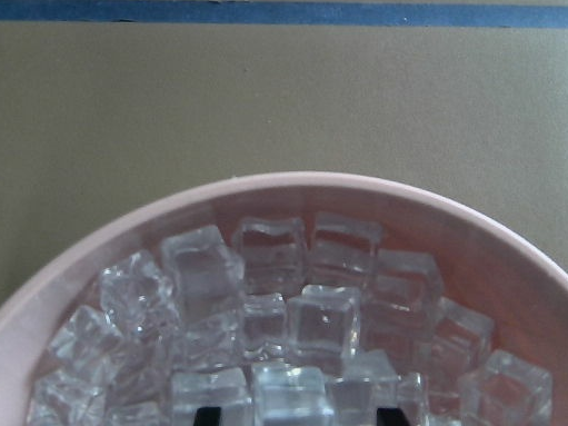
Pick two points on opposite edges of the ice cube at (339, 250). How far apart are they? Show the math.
Real span ≈ 2.2 cm
Opposite edges: (312, 246), (374, 257)
Span in pixels = √((374 − 312)² + (257 − 246)²) = 63 px
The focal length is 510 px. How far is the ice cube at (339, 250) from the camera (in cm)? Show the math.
Distance = focal length × real span / span in pixels = 510 × 2.2 / 63 = 17.8 cm
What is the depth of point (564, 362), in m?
0.16
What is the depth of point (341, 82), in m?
0.23
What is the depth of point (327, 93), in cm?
23.0
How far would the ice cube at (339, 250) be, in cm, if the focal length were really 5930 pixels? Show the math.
Distance = focal length × real span / span in pixels = 5930 × 2.2 / 63 = 207.1 cm
